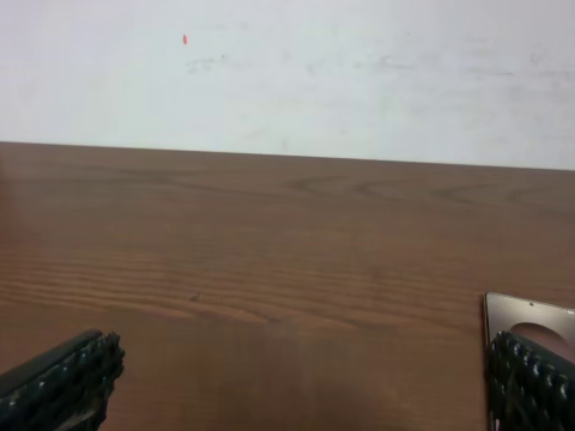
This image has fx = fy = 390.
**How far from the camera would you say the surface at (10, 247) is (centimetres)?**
roughly 40.8 cm

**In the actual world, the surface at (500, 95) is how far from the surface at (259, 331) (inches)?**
roughly 18.7 in

